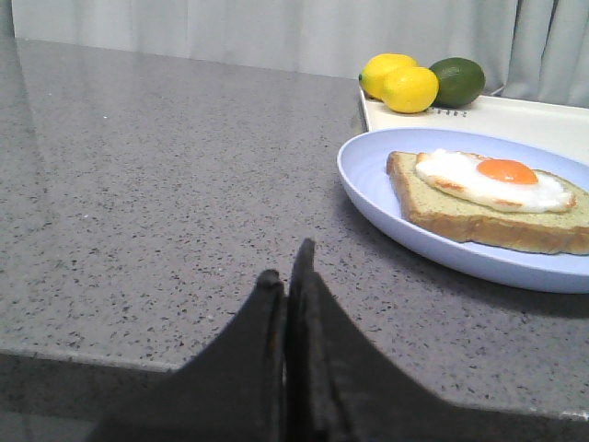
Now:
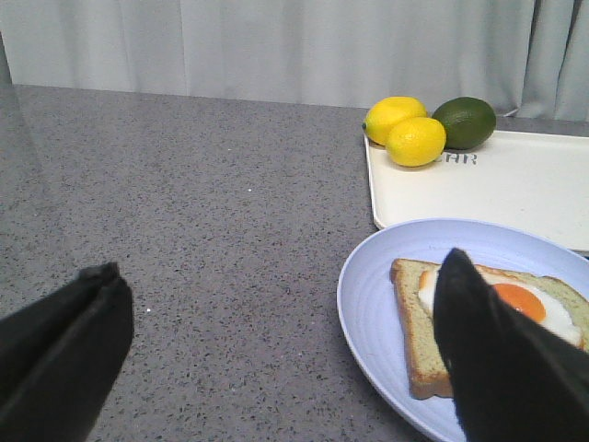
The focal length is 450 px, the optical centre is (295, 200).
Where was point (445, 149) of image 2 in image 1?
[437, 103]
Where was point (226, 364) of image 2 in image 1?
[226, 213]
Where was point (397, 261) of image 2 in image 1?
[394, 153]
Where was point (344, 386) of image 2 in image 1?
[343, 234]
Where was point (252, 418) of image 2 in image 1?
[252, 246]
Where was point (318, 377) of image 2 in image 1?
[317, 227]
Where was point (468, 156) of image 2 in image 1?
[459, 112]
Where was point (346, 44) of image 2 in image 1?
[344, 14]
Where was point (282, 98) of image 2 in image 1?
[280, 66]
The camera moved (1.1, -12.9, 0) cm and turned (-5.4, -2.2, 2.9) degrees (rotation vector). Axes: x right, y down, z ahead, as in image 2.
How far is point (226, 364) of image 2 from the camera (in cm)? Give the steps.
Same point in image 1: (226, 213)
Lens distortion: small
With the camera's turn undone = (226, 213) rotated by (5.4, 2.2, -2.9) degrees = (243, 174)
Disparity in y = 174 - 364 = -190 px
Pixels from centre = 174 - 200 = -26 px
Depth = (focal length × move down - pixels from centre × move ahead) / disparity = (450 × (-12.9) - (-26) × 0) / (-190) = (-5805 - 0) / (-190) = -5805 / (-190) = 30.6 cm
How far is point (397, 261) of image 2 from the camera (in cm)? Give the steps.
Same point in image 1: (394, 153)
Lens distortion: small
With the camera's turn undone = (394, 153) rotated by (5.4, 2.2, -2.9) degrees = (410, 103)
Disparity in y = 103 - 261 = -158 px
Pixels from centre = 103 - 200 = -97 px
Depth = (focal length × move down - pixels from centre × move ahead) / disparity = (450 × (-12.9) - (-97) × 0) / (-158) = (-5805 - 0) / (-158) = -5805 / (-158) = 36.7 cm
